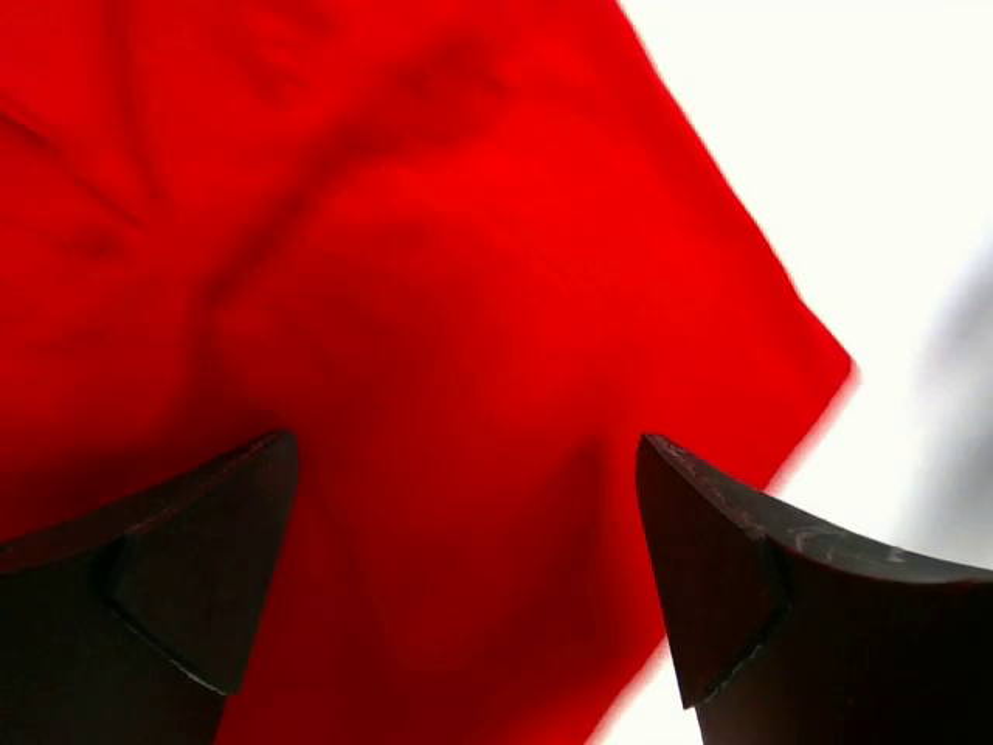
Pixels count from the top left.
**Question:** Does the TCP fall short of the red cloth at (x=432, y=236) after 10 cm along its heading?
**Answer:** no

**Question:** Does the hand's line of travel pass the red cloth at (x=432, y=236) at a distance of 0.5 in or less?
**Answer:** no

